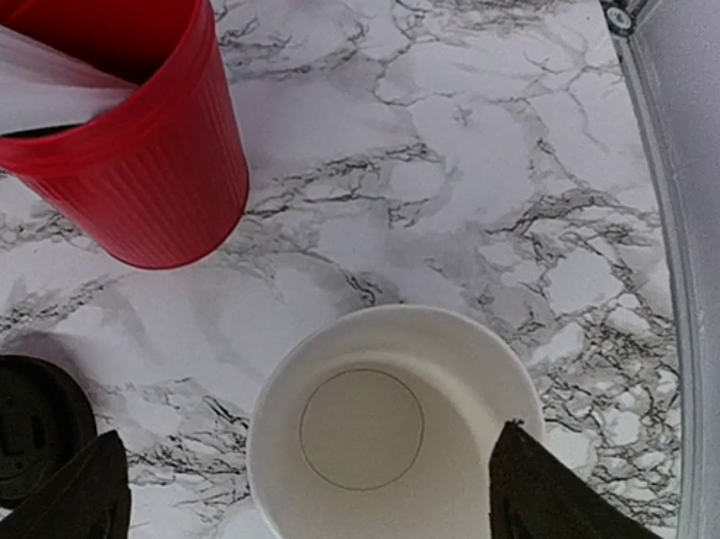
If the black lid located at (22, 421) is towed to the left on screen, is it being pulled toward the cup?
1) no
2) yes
1
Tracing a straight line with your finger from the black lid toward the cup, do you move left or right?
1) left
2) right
2
